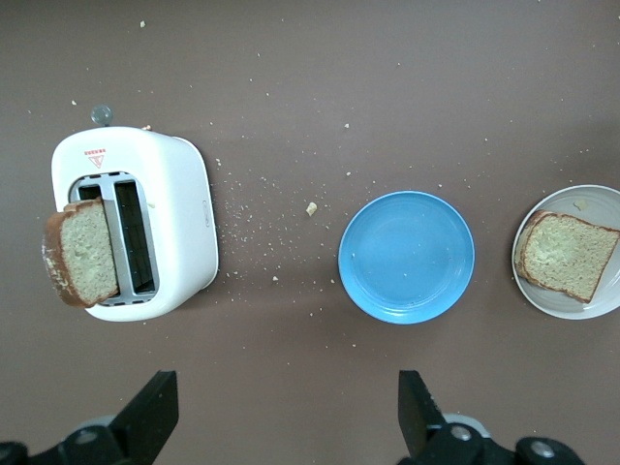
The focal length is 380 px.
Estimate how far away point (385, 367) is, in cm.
59.5
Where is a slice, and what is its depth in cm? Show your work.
Position in the image: (78, 257)
Edges: (68, 204), (88, 307)
Apparent size = sqrt((88 - 68)^2 + (307 - 204)^2) = 105 px
Real size ≈ 10.5 cm
Depth = focal length * real size / apparent size = 380 * 10.5 / 105 = 38.0 cm
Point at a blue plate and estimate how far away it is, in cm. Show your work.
Position in the image: (405, 257)
Edges: (358, 306), (455, 209)
Apparent size = sqrt((455 - 358)^2 + (306 - 209)^2) = 137 px
Real size ≈ 19.8 cm
Depth = focal length * real size / apparent size = 380 * 19.8 / 137 = 54.9 cm
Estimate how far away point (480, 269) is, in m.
0.57
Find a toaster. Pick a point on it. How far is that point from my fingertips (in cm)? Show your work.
Where the fingertips would meet: pixel (289, 378), depth ≈ 16.4 cm
Toaster: pixel (147, 174), depth ≈ 40.6 cm
Forward = object depth - fingertip depth = 40.6 - 16.4 = 24.2 cm
Right of the fingertips ≈ -17.0 cm
Down from the fingertips ≈ -13.0 cm
Total distance = sqrt(forward^2 + right^2 + down^2) = sqrt(24.2^2 + (-17.0)^2 + (-13.0)^2) = 32.3 cm
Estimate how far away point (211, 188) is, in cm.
56.6
